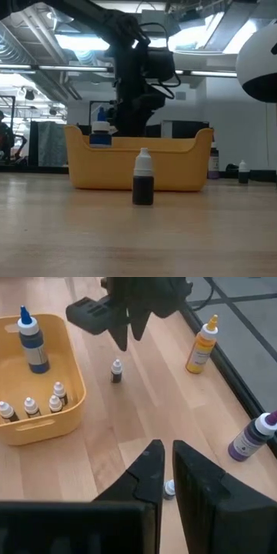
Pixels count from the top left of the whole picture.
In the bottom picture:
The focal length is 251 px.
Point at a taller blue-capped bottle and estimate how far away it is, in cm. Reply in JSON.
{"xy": [34, 341], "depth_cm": 38.6}
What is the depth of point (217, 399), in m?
0.462
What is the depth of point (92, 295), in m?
0.595
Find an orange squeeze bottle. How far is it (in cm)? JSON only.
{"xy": [203, 347], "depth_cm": 44.1}
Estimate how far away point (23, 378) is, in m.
0.426
